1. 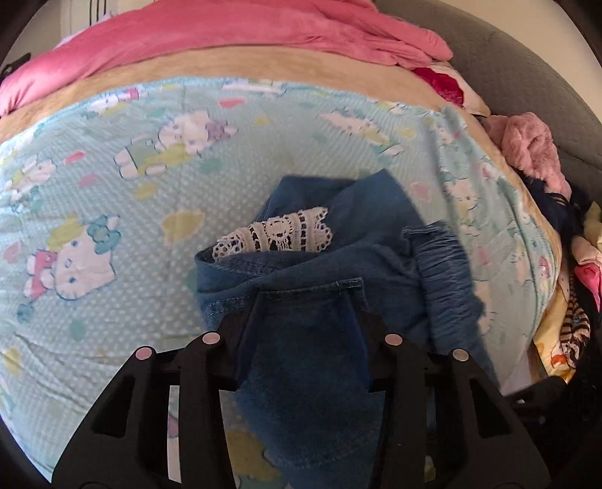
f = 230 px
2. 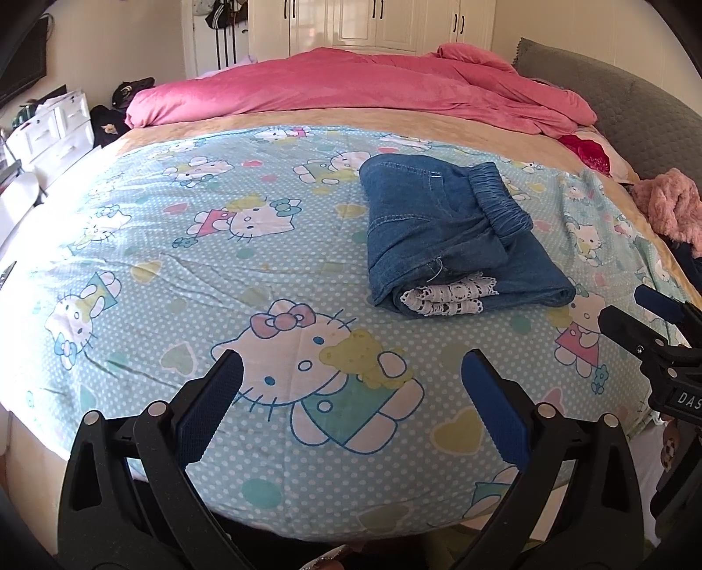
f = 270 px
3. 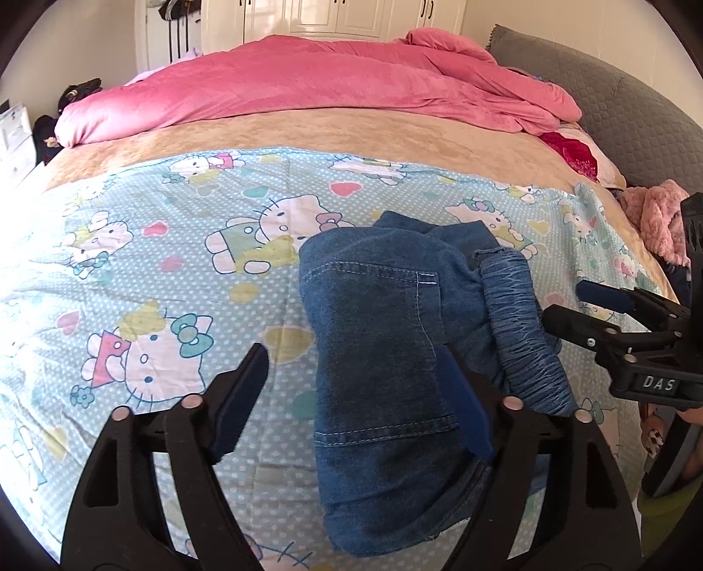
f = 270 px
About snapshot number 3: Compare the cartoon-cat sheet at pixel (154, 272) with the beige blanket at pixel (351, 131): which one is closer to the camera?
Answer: The cartoon-cat sheet.
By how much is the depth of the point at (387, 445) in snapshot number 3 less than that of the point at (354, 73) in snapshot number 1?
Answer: 35.1 centimetres.
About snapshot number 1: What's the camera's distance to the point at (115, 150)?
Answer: Approximately 17.5 centimetres.
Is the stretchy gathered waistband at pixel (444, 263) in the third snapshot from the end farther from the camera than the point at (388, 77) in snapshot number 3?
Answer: No.
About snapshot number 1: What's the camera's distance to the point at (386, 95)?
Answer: Approximately 40.9 centimetres.
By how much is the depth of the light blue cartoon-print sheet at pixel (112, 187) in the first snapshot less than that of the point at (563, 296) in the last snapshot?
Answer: 7.7 centimetres.
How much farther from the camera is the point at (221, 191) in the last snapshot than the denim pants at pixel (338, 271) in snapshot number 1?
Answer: 15.5 centimetres.
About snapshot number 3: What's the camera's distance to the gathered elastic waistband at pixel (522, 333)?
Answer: Approximately 12.6 centimetres.
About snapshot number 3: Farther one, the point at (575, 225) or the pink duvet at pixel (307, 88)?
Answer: The pink duvet at pixel (307, 88).
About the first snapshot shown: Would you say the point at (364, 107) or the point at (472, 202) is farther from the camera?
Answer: The point at (364, 107).
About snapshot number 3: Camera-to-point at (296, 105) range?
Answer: Approximately 47.9 centimetres.
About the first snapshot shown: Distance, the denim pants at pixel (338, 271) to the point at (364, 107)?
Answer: Approximately 32.6 centimetres.
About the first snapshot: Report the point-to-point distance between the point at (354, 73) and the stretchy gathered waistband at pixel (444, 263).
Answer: Approximately 54.3 centimetres.
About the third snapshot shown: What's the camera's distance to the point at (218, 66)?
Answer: Approximately 44.0 centimetres.
